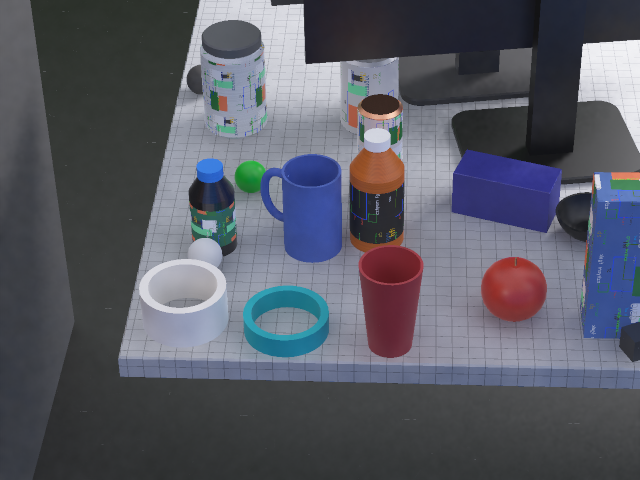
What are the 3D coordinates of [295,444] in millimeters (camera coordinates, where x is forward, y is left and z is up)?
(2594, 38, -319)

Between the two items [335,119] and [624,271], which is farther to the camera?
[335,119]

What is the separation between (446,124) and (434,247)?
0.26 metres

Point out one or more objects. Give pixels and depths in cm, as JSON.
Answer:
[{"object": "ball", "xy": [205, 251], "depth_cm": 188.2}]

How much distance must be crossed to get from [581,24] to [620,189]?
12.76 inches

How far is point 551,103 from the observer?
2.02 metres

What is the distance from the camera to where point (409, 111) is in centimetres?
217.2

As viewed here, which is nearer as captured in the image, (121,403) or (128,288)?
(121,403)

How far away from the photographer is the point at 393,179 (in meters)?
1.87

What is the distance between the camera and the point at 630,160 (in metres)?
2.06

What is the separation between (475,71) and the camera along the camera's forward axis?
222.3cm

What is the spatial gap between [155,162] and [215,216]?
134.7 centimetres

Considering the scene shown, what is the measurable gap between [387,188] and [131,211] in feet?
4.23

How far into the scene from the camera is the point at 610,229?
171.4 cm

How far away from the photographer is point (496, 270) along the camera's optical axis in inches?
70.99

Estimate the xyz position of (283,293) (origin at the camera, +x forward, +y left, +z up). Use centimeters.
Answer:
(184.4, 4.1, -5.9)

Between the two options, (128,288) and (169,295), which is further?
(128,288)

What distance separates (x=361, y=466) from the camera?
2.55 metres
